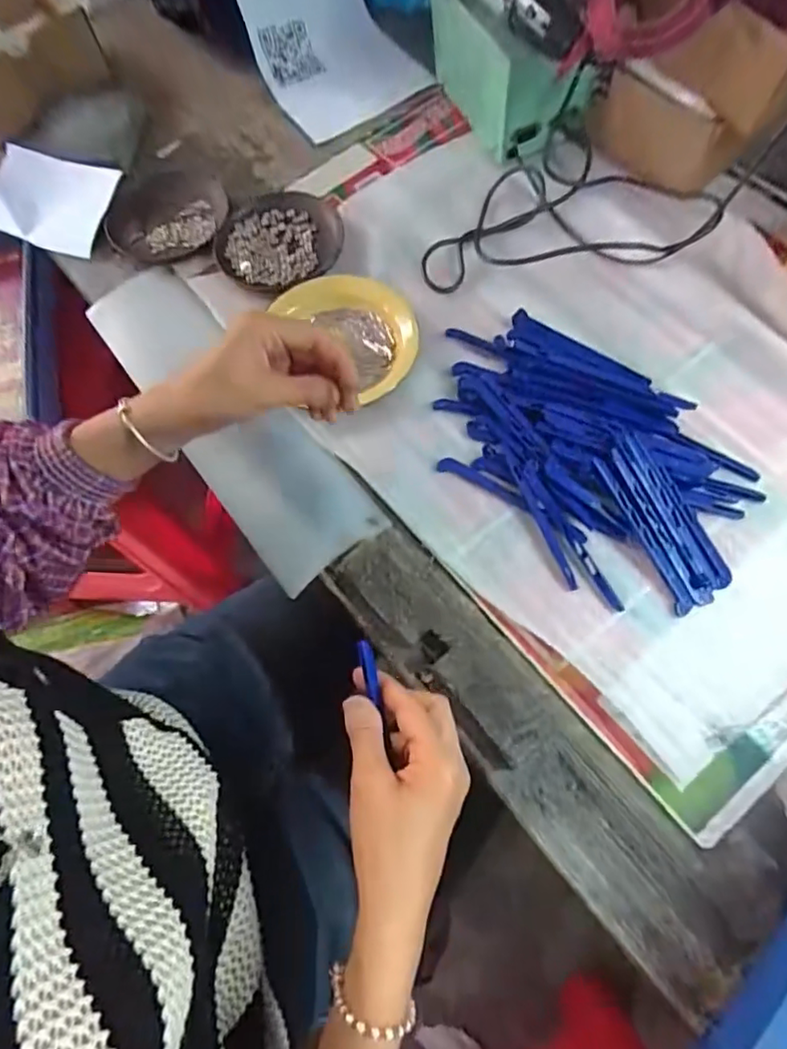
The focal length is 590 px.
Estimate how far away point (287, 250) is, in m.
0.524
